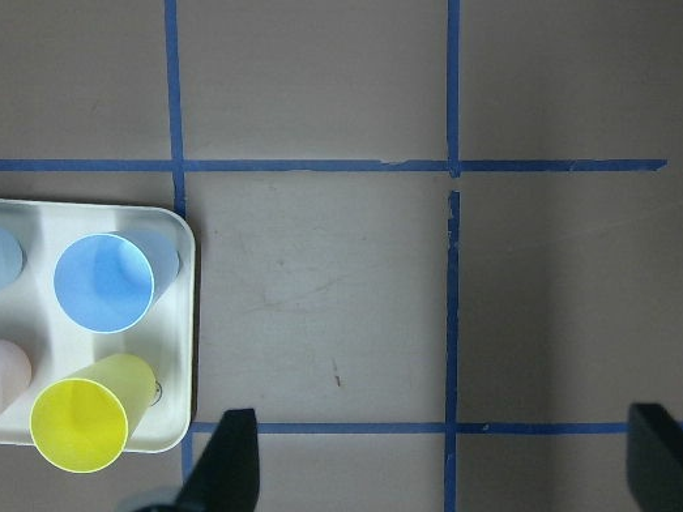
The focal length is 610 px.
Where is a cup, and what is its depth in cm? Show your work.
Pixel: (111, 276)
Opposite edges: (75, 242), (150, 305)
Span in the image = √((150 - 75)² + (305 - 242)²) = 98 px
Physical span ≈ 7.5 cm
Depth = focal length × physical span / span in the image = 610 × 7.5 / 98 = 46.7 cm
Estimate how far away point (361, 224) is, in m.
0.531
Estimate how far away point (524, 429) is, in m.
0.553
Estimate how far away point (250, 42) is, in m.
0.513
